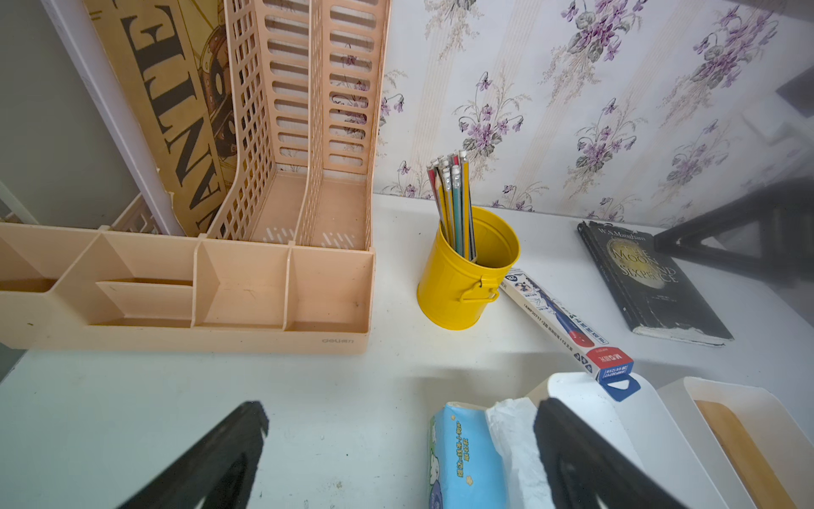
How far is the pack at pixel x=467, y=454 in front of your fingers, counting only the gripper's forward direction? 71 mm
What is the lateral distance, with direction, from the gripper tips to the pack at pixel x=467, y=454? right 52 mm
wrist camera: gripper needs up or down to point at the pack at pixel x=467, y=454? down
